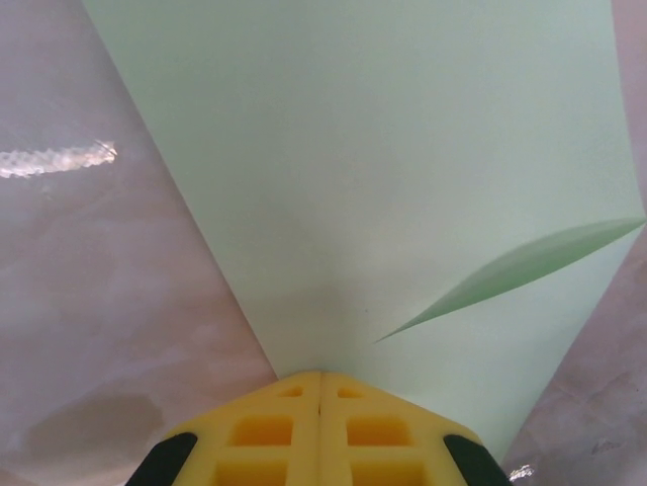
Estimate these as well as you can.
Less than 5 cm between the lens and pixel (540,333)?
No
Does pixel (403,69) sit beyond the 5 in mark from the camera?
No
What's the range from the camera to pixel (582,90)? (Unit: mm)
Around 83 mm
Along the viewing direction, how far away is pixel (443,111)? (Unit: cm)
Around 7.6 cm
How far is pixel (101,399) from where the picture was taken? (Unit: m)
Around 0.078 m
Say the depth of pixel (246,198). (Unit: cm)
Around 7.1 cm
